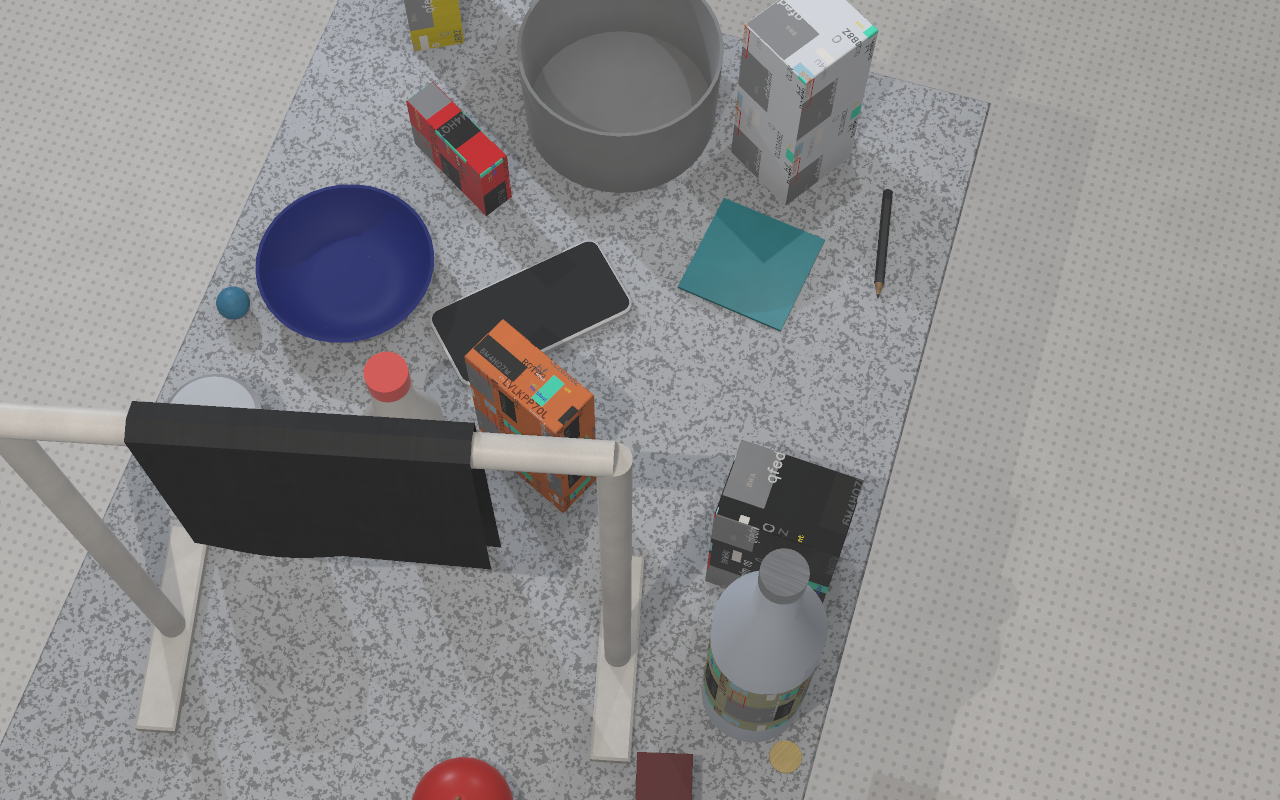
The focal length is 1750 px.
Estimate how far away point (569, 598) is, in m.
1.353
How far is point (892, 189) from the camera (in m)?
1.497
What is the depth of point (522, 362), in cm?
124.6
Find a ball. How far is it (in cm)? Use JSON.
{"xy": [233, 303], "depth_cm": 142.2}
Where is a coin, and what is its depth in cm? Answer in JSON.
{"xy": [785, 756], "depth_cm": 130.4}
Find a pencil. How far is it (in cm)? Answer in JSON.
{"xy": [883, 240], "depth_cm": 146.9}
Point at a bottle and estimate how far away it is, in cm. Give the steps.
Location: (763, 649)
Edges: (710, 635), (820, 654)
Apparent size = sqrt((820 - 710)**2 + (654 - 635)**2) = 112 px
Real size ~ 7.3 cm
Distance from the camera = focal length * real size / apparent size = 1750 * 7.3 / 112 = 114.1 cm
